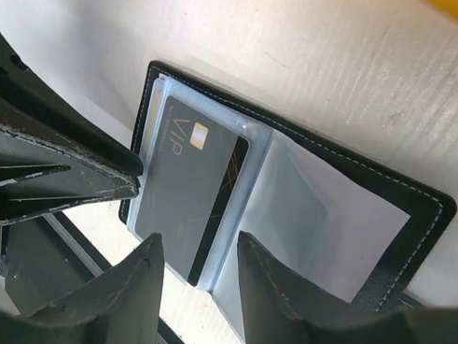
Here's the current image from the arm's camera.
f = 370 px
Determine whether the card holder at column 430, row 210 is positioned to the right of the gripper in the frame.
yes
